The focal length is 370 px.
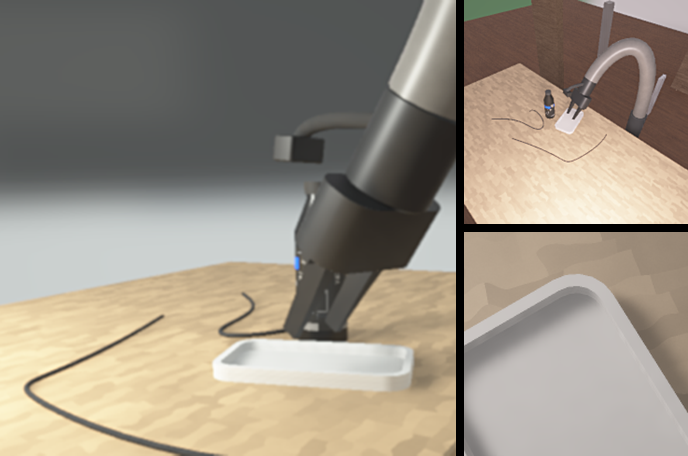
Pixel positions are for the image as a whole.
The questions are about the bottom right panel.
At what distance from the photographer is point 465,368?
0.599 ft

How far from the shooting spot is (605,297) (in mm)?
178

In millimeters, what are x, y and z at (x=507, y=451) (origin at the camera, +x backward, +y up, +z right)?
(-172, -51, -33)

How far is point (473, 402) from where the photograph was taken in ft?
0.58

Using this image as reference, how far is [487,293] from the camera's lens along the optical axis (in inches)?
7.64

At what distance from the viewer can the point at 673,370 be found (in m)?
0.18

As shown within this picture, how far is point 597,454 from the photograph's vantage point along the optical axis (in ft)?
0.56

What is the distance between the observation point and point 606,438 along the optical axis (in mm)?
171

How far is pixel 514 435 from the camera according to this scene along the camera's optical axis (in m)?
0.17

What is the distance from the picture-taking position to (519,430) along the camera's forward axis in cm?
17.4

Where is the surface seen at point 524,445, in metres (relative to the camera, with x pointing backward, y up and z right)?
(-0.173, -0.048, -0.025)
